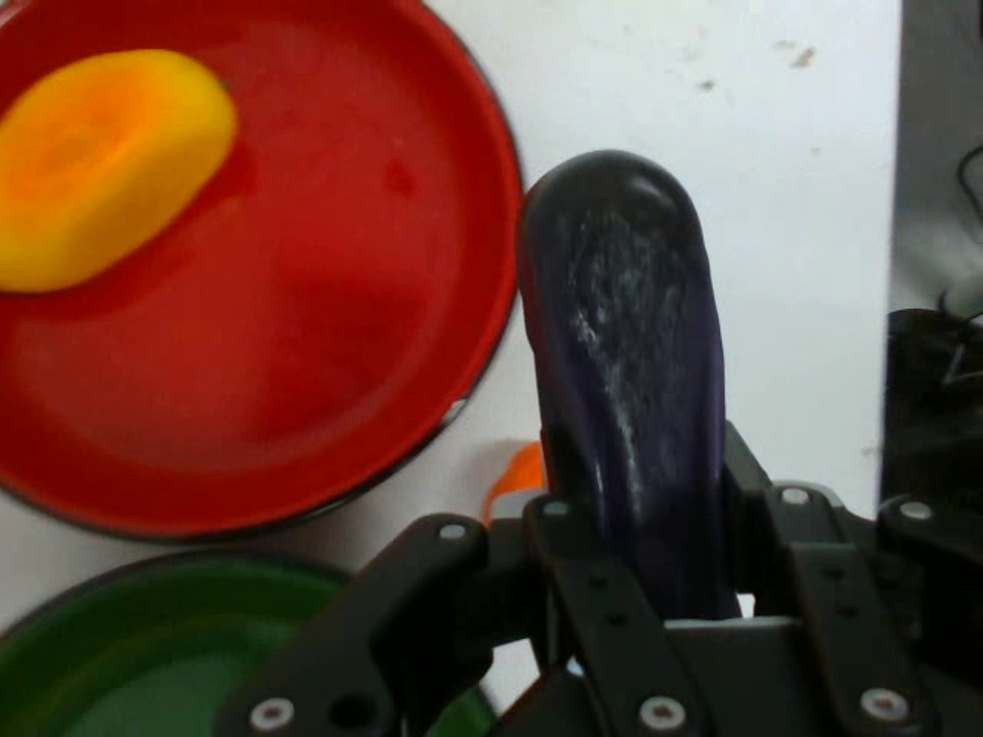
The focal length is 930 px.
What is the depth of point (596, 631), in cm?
10.9
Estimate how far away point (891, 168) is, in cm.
41.1
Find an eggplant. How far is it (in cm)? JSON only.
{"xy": [630, 384], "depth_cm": 16.9}
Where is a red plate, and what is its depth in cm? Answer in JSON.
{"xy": [306, 337], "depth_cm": 36.9}
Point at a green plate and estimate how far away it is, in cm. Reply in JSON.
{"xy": [123, 660], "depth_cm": 33.5}
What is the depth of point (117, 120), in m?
0.34
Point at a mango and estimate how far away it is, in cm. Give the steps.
Location: (100, 163)
Opposite edges: (119, 52), (119, 260)
Apparent size = 260 − 52 = 208 px
Actual size ≈ 7.8 cm
Depth = focal length × actual size ÷ apparent size = 930 × 7.8 ÷ 208 = 34.9 cm
